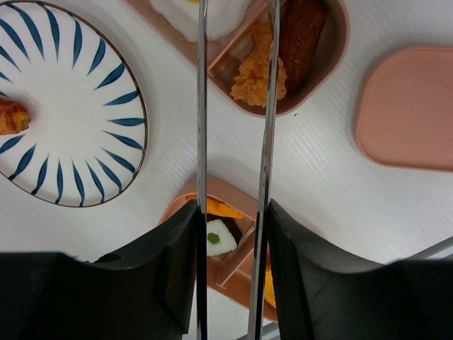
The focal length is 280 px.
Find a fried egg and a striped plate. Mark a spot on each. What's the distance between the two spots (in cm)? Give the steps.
Fried egg: pixel (225, 13), depth ≈ 22.9 cm
Striped plate: pixel (79, 154), depth ≈ 29.7 cm
Difference in the image plane ≈ 19.5 cm
Depth difference = 29.7 − 22.9 = 6.8 cm
Straight-line distance = √(difference in the image plane² + depth difference²) = √(19.5² + 6.8²) = 20.7 cm
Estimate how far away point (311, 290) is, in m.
0.062
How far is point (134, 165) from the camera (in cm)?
28.8
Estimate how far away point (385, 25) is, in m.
0.220
